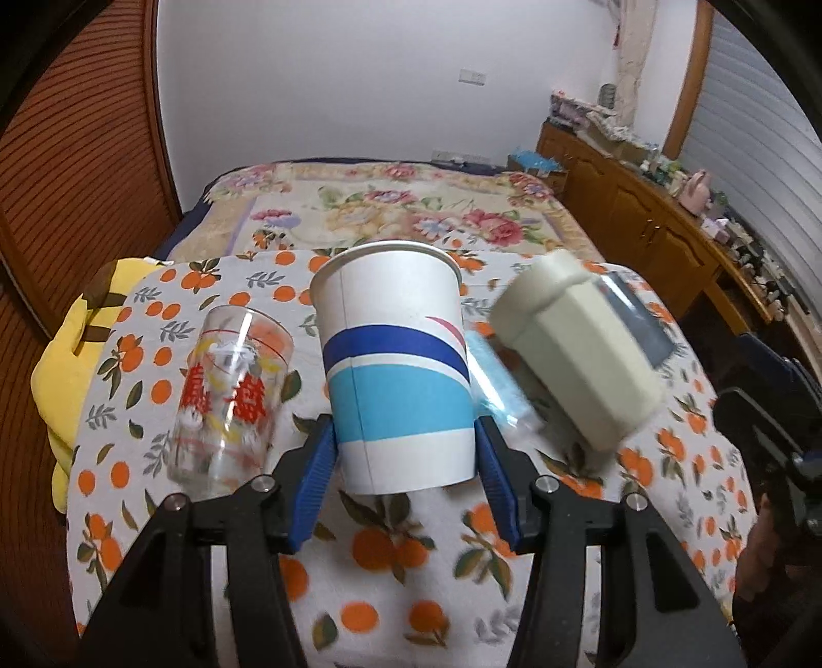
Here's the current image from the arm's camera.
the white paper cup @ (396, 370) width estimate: 5.3 cm.
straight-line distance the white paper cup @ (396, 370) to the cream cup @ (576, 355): 13.8 cm.
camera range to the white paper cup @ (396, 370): 9.9 cm.
